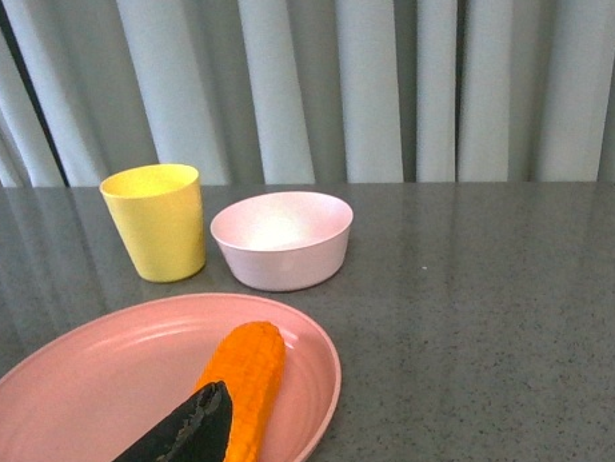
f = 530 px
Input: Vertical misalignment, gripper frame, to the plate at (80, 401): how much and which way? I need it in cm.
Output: 15.9 cm down
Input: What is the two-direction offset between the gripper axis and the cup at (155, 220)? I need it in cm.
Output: 19.0 cm left, 10.2 cm down
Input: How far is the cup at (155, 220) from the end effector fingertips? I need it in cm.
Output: 37.2 cm
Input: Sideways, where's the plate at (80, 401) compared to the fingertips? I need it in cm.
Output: 19.5 cm left
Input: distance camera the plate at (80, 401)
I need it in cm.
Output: 32.2 cm
